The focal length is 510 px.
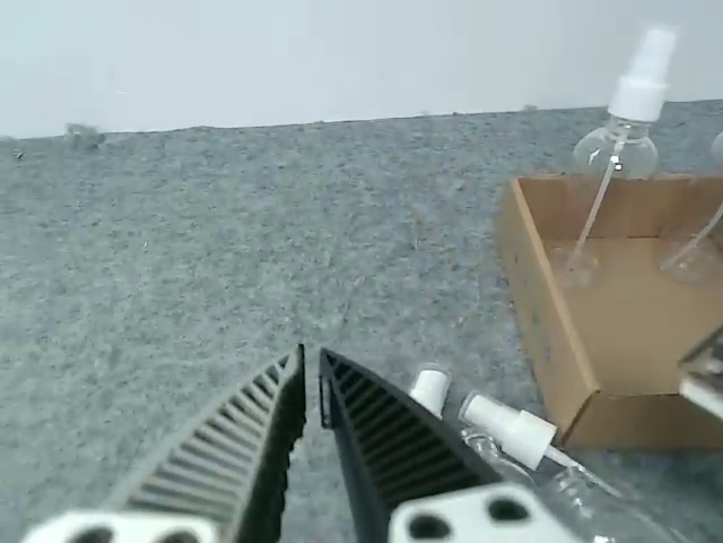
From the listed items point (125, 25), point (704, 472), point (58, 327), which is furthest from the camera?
point (125, 25)

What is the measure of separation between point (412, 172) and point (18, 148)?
392mm

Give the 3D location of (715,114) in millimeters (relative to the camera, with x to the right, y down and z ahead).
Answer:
(380, -174, 545)

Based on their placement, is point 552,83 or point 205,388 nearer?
point 205,388

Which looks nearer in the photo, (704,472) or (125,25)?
(704,472)

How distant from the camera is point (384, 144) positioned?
1.650 feet

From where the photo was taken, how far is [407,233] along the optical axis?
0.422 metres

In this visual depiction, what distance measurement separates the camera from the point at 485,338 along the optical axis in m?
0.354

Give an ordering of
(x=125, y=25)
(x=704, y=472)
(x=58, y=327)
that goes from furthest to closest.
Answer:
(x=125, y=25) > (x=58, y=327) > (x=704, y=472)

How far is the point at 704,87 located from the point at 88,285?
0.642 m

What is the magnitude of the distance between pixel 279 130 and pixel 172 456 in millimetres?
468

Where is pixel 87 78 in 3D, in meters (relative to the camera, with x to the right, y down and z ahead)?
(-0.278, -0.202, 0.521)

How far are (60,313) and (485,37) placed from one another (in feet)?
1.504

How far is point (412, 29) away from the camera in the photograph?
0.506 m

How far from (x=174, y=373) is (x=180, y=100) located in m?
0.334

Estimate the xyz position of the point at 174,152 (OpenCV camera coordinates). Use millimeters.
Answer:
(-181, -121, 497)

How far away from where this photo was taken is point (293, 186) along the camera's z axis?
1.519 ft

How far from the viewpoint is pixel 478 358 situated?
0.344 meters

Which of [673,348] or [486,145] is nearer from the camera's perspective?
[673,348]

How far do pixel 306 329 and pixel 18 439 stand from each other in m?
0.185

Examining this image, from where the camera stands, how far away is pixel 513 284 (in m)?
0.373

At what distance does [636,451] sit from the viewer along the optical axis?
11.06 inches

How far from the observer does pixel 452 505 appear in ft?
0.246
